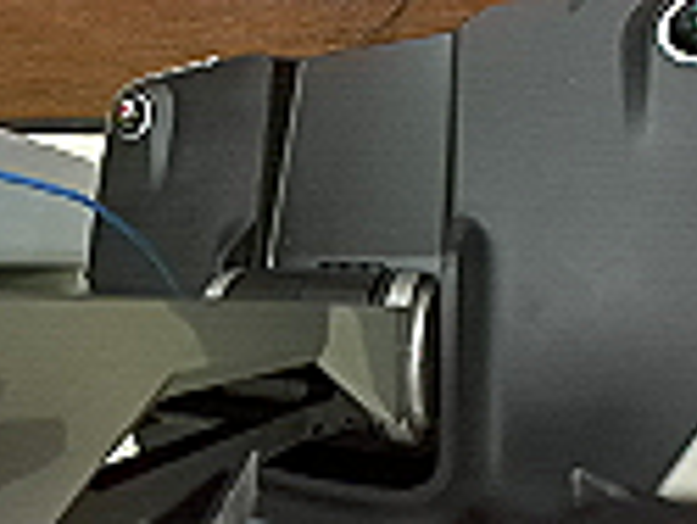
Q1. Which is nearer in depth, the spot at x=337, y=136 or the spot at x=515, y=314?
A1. It's the spot at x=515, y=314.

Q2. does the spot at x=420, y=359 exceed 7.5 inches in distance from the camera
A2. yes

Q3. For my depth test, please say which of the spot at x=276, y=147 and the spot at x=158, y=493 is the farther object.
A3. The spot at x=276, y=147 is farther.

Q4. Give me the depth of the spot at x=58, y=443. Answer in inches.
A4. I'd estimate 5.6 inches.

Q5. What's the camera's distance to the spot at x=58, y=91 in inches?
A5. The camera is 36.9 inches from the spot at x=58, y=91.

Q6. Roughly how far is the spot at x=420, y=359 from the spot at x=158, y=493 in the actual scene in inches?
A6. Somewhere around 7.4 inches.

